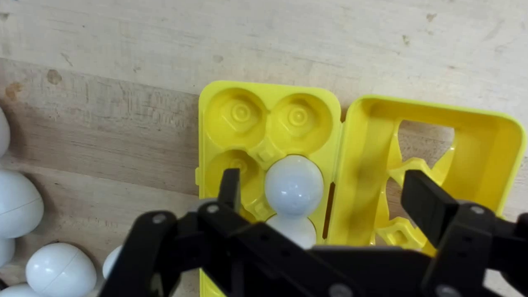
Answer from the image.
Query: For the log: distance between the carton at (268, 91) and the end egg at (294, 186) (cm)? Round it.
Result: 7 cm
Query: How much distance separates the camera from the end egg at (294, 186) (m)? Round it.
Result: 0.21 m
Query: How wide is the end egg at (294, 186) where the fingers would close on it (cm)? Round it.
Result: 4 cm
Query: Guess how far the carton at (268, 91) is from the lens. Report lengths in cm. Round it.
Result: 21 cm
